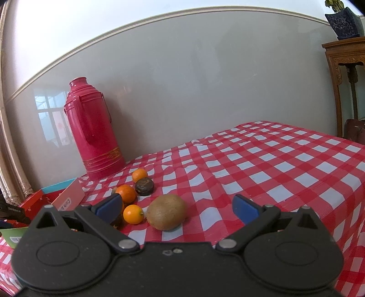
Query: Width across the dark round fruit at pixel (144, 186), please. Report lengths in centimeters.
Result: 4
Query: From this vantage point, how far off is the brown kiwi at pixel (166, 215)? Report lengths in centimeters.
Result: 21
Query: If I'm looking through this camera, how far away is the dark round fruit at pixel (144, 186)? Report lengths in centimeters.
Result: 34
